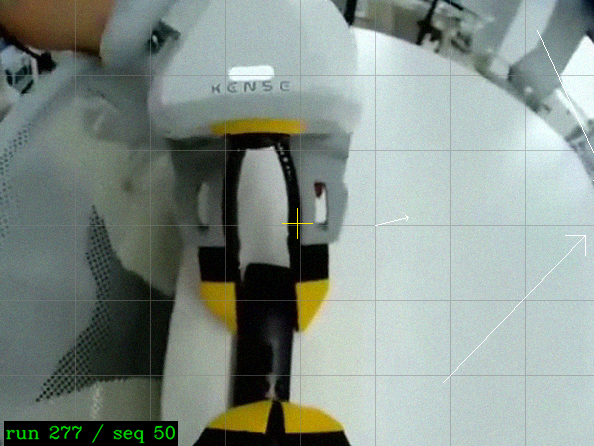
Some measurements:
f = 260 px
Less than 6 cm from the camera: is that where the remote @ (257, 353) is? No.
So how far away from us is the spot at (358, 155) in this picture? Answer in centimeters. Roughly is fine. 27 cm.
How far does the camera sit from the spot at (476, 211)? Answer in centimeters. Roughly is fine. 26 cm.
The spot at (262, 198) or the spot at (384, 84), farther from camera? The spot at (384, 84).
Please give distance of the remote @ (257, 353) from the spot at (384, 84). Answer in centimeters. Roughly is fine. 41 cm.
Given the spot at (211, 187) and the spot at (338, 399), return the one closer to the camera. The spot at (211, 187).
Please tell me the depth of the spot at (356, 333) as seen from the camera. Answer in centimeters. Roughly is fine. 18 cm.
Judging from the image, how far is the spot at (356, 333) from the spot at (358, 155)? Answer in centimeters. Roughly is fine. 18 cm.
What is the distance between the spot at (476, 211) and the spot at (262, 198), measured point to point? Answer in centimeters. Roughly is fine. 24 cm.
